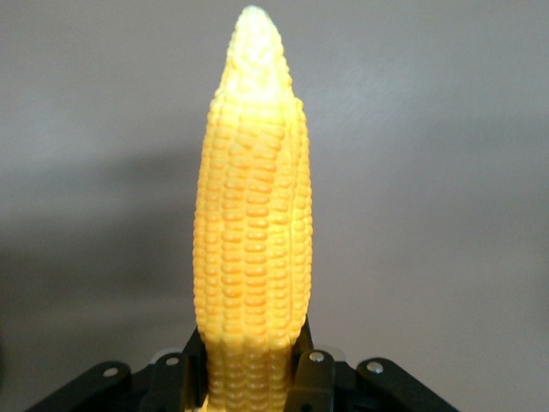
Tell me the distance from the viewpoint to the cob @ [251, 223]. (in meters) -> 0.114m
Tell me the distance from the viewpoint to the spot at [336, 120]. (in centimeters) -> 34.3cm
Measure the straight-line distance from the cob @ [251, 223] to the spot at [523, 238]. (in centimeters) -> 40.8cm
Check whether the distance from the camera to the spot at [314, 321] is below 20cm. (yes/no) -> no
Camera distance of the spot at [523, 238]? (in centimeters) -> 38.9cm
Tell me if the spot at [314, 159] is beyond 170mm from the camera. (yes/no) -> yes
